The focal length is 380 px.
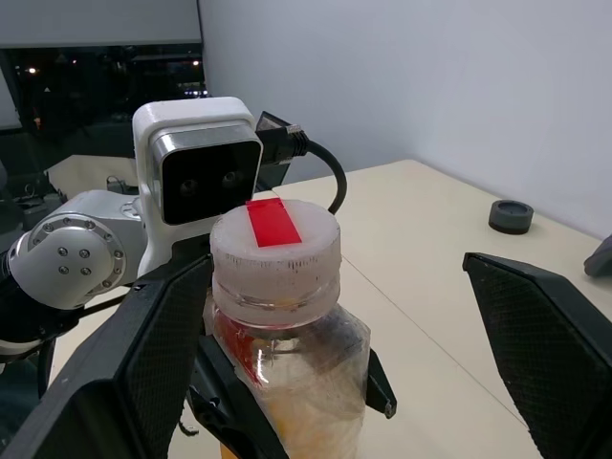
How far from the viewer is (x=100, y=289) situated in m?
0.239

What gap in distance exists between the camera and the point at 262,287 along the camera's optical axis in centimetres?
10.3

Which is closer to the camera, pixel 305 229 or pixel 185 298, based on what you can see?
pixel 185 298

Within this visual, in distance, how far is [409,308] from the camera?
1.478ft

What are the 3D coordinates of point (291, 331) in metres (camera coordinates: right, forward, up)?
(-0.003, 0.114, -0.030)

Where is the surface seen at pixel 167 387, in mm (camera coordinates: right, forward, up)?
(-25, 70, -29)

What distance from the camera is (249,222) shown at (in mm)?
118

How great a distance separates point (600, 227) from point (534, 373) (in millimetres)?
659

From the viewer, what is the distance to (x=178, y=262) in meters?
0.089

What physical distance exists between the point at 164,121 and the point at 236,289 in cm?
7.9

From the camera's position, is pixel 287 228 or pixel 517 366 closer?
pixel 517 366

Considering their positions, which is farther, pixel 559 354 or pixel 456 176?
pixel 456 176

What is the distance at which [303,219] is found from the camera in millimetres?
117

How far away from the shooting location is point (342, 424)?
0.420ft

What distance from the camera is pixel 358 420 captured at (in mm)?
135

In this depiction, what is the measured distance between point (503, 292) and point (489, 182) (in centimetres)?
73.4

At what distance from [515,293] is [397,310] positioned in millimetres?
384

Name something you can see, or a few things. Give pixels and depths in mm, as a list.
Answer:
- white cap [274, 257]: 99 mm
